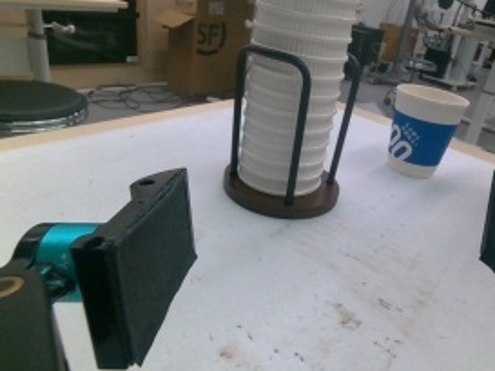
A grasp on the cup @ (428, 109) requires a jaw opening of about 6.5 centimeters.
